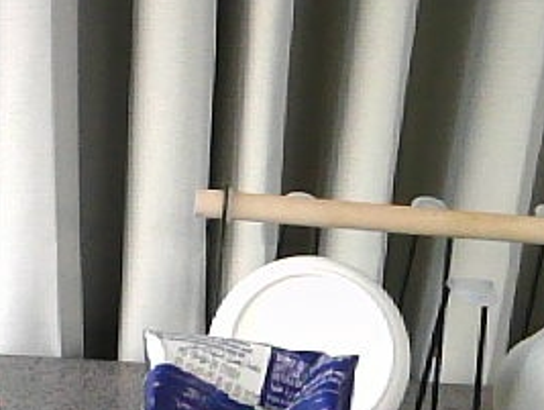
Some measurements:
How far apart, point to point, are the spot at pixel (524, 172) and the spot at pixel (375, 33) (metres)?
0.129 metres.

Length of the straight line joining the spot at pixel (278, 209) and the spot at pixel (538, 198) (metres)?
0.232 metres.

Tell me how far into the scene the spot at pixel (188, 311) sits, measured from the camera. Use metres.
0.649 metres.

